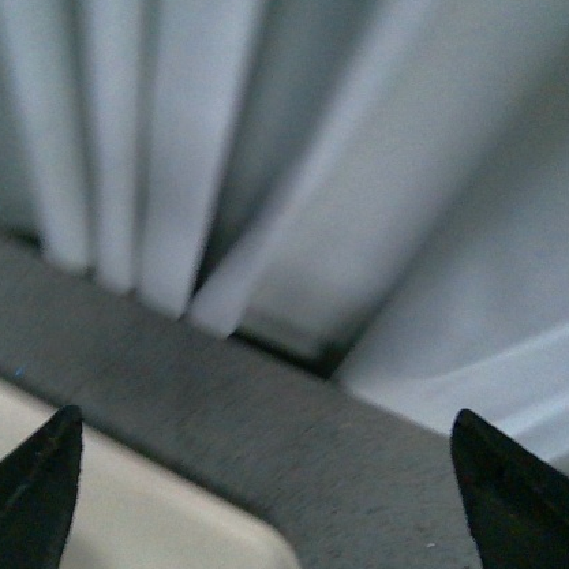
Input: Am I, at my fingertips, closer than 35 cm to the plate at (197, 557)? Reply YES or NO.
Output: YES.
